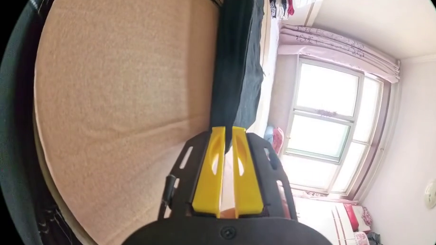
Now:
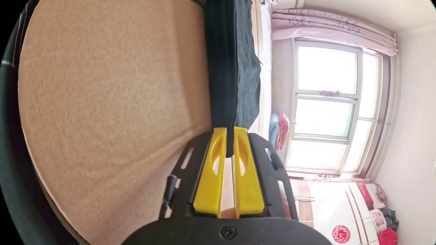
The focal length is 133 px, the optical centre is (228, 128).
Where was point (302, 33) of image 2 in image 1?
[307, 51]
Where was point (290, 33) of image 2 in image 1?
[296, 50]
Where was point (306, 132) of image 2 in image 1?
[299, 149]
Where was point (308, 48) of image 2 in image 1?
[311, 66]
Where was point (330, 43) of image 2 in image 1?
[333, 64]
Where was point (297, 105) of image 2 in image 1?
[293, 121]
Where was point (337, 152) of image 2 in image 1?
[327, 171]
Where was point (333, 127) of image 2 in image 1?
[326, 147]
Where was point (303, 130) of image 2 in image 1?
[296, 146]
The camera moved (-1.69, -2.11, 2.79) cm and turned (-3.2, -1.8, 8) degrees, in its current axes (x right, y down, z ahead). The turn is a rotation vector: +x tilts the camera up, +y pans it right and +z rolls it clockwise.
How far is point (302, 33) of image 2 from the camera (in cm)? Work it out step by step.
Match in image 1: (307, 51)
Lens distortion: too large to triangulate
Depth ≈ 199.7 cm
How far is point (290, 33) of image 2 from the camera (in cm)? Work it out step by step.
Match in image 1: (296, 50)
Lens distortion: too large to triangulate
Depth ≈ 206.3 cm
